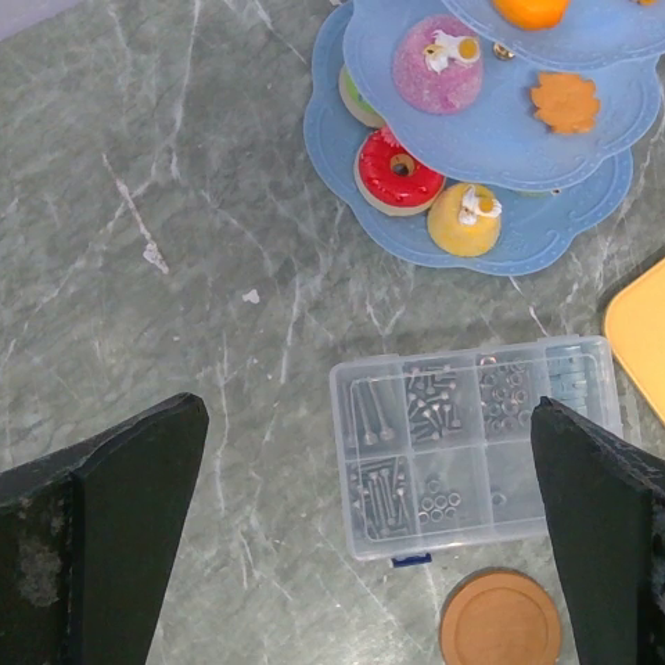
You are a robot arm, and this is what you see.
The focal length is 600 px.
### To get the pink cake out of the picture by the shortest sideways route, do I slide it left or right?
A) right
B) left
A

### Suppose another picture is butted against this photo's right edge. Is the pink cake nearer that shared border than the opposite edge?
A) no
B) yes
B

